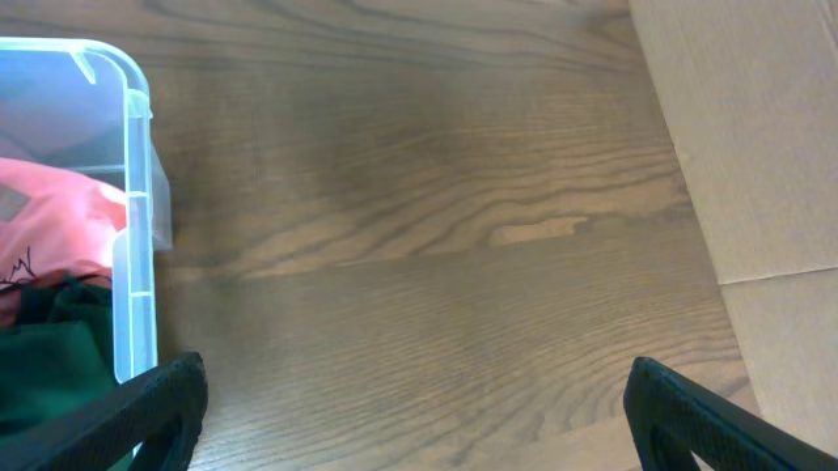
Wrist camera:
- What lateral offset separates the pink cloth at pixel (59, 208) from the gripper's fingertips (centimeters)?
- The horizontal offset in the image from the tool tip to the pink cloth at pixel (59, 208) is 24.7 centimeters left.
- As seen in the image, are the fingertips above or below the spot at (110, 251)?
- In the image, the fingertips are below the spot at (110, 251).
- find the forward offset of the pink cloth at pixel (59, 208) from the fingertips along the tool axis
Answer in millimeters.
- The remaining forward travel before the fingers are even with the pink cloth at pixel (59, 208) is 198 millimeters.
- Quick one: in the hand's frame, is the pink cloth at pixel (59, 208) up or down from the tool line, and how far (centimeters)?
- The TCP, moving up or down in the tool frame to center on the pink cloth at pixel (59, 208), needs to go 3.4 centimeters down.
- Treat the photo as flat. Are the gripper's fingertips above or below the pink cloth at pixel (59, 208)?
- The gripper's fingertips appear below the pink cloth at pixel (59, 208) in the photo.
